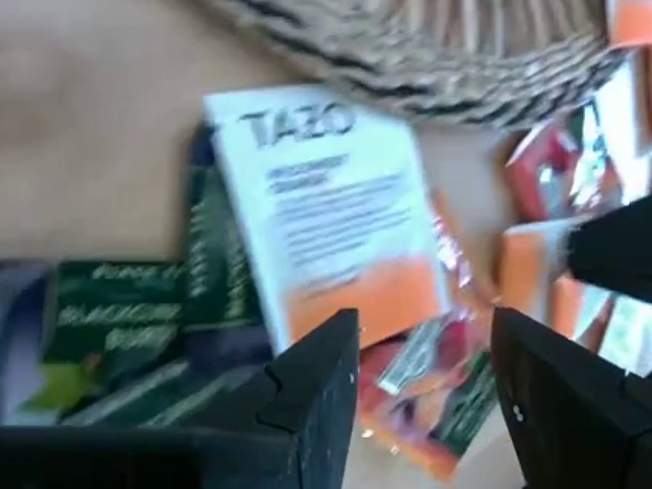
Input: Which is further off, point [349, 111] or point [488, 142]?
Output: Point [488, 142]
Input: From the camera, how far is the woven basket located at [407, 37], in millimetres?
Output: Approximately 163 millimetres
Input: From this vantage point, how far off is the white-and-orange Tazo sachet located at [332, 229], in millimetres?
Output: Approximately 152 millimetres
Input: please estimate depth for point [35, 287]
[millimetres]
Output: Approximately 118 millimetres
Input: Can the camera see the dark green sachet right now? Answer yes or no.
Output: Yes
